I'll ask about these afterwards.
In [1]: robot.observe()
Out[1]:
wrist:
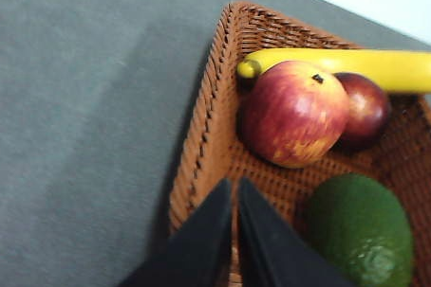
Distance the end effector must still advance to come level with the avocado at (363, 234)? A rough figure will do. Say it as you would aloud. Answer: Eight centimetres.
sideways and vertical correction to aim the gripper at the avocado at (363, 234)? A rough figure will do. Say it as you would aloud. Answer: Right six centimetres; down eight centimetres.
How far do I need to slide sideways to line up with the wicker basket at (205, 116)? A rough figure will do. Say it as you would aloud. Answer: Left two centimetres.
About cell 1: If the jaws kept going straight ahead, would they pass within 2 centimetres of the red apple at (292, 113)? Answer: No.
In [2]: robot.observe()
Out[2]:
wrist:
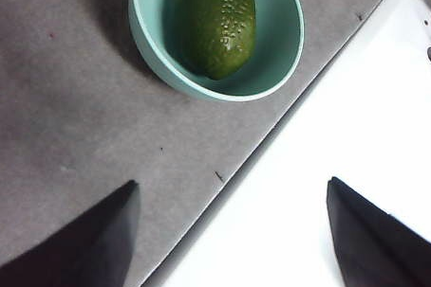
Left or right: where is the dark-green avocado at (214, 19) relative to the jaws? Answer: Left.
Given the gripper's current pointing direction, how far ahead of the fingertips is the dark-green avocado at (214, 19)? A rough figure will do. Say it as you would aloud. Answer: Sixteen centimetres.
